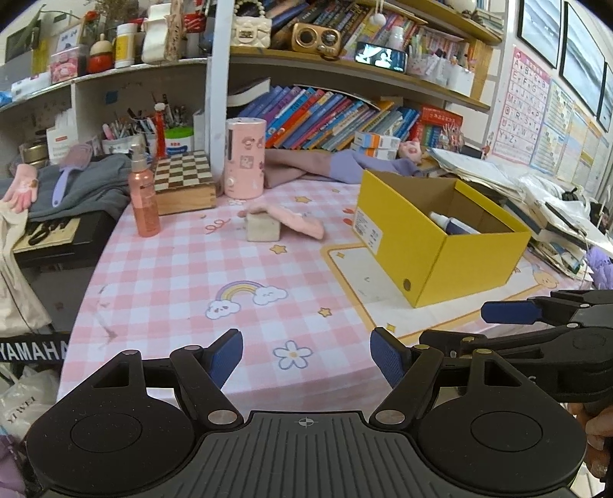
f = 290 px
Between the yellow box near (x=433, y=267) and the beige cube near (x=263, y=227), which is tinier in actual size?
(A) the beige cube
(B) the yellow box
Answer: A
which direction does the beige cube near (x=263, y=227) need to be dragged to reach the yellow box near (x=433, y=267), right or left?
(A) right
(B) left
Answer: A
